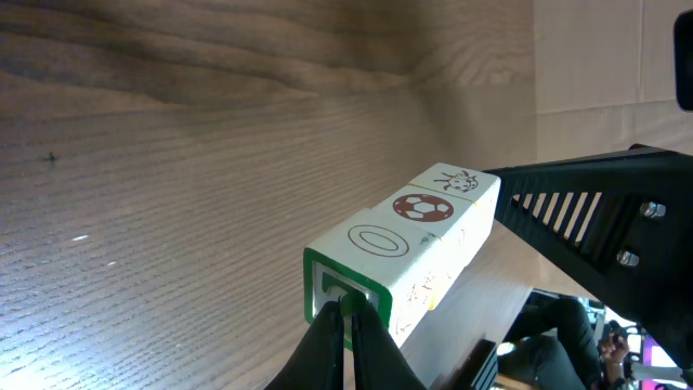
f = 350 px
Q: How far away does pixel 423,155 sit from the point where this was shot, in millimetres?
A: Around 384 mm
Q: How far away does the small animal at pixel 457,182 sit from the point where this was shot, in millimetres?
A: Around 138 mm
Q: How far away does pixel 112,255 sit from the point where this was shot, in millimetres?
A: Around 163 mm
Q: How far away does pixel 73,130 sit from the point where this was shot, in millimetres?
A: Around 150 mm
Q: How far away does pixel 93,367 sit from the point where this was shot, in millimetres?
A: Around 159 mm
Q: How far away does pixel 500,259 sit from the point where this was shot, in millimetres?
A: Around 607 mm
